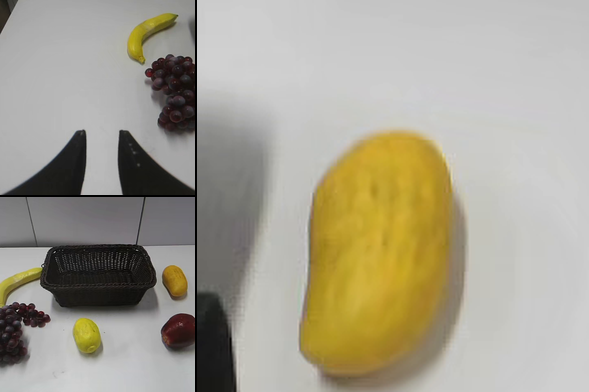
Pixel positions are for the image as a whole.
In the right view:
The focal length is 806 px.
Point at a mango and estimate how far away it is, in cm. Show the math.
Pixel: (380, 251)
Edge pixels: (370, 377), (393, 131)
Size in pixels = √((393 - 370)² + (377 - 131)²) = 247 px
Actual size ≈ 10.6 cm
Depth = focal length · actual size / size in pixels = 806 · 10.6 / 247 = 34.6 cm
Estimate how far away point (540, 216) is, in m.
0.389
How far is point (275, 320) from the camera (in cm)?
34.9
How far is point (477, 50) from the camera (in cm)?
45.8
